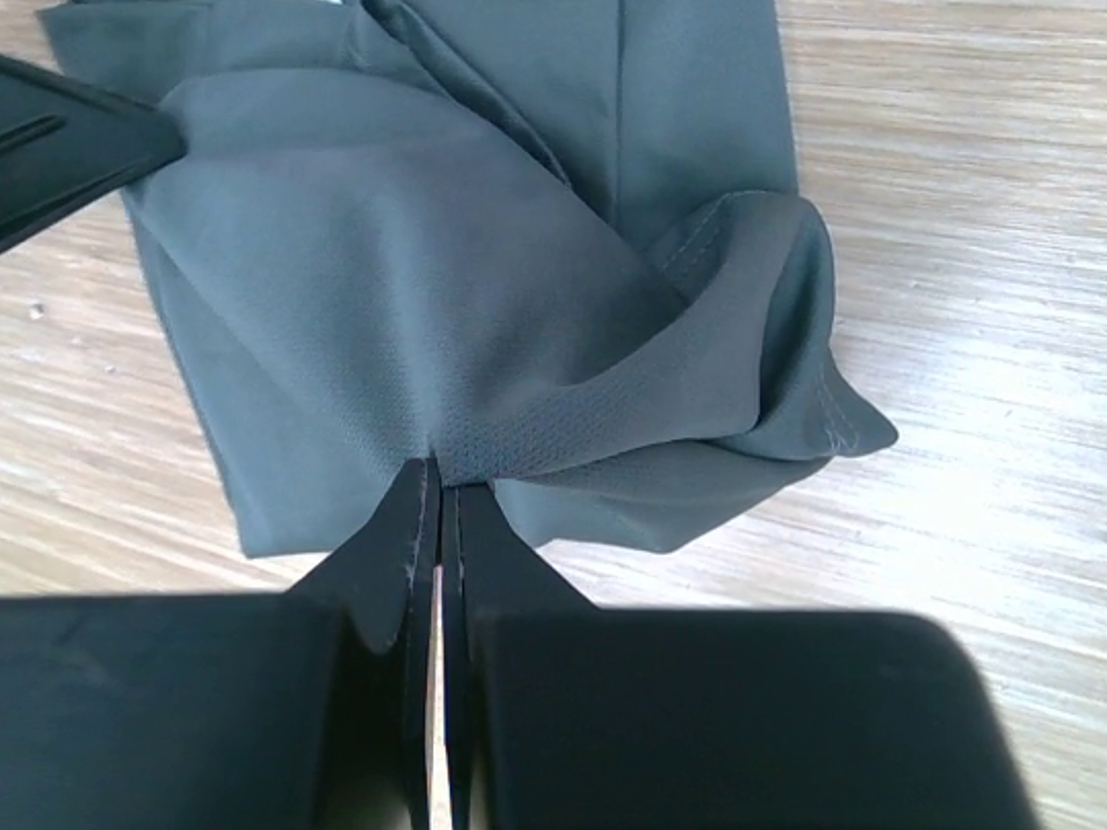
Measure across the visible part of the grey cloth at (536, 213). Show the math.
True size ≈ 22.0 cm
Opposite edges: (160, 315), (791, 145)
Size in pixels = √((791 - 160)² + (315 - 145)²) = 653 px
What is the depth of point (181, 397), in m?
0.329
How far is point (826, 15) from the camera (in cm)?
22.7
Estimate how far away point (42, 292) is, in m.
0.345
